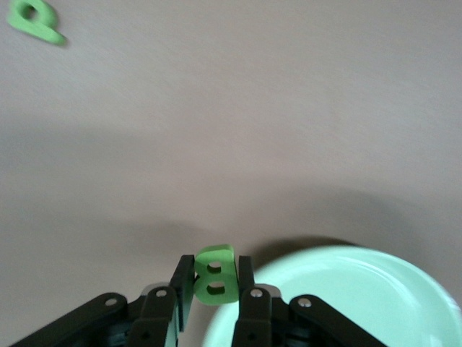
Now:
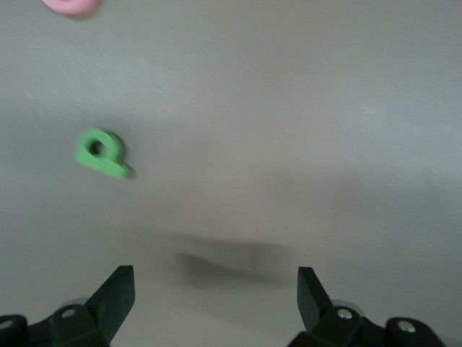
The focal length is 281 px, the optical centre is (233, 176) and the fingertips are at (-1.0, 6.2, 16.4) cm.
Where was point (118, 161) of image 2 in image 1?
[51, 28]
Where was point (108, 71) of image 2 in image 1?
out of view
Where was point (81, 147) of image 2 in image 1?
[13, 11]
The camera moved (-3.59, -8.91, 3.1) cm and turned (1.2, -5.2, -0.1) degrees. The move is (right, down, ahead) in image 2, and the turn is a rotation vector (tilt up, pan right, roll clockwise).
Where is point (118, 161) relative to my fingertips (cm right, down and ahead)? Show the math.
Match in image 1: (51, 28)
Lens distortion: small
Without the rotation = (51, 28) rotated by (-1.2, 5.2, 0.1) degrees = (87, 43)
Shift in y = 43 - 161 = -118 px
Pixels from centre = 43 - 176 = -133 px
Depth = (focal length × move down - pixels from centre × move ahead) / shift = (281 × (-8.91) - (-133) × 3.1) / (-118) = (-2503.71 - (-412.3)) / (-118) = -2091.41 / (-118) = 17.7 cm
Right of the camera = (x - centre x) × depth / focal length = (118 - 233) × 17.7 / 281 = -7.2 cm
Down from the camera = (y - centre y) × depth / focal length = (161 - 176) × 17.7 / 281 = -0.9 cm
Offset = (right, down, depth) - fingertips = (-7.2, -0.9, 17.7) - (-1.0, 6.2, 16.4) = (-6.2, -7.1, 1.3) cm
Between the fingers? no
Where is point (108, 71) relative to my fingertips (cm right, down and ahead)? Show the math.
Match in image 1: out of view, so can't triangulate
Depth by eye ≈ 17.1 cm
Right of the camera = (x - centre x) × depth / focal length = (108 - 233) × 17.1 / 281 = -7.6 cm
Down from the camera = (y - centre y) × depth / focal length = (71 - 176) × 17.1 / 281 = -6.4 cm
Offset = (right, down, depth) - fingertips = (-7.6, -6.4, 17.1) - (-1.0, 6.2, 16.4) = (-6.6, -12.6, 0.7) cm
Between the fingers? no
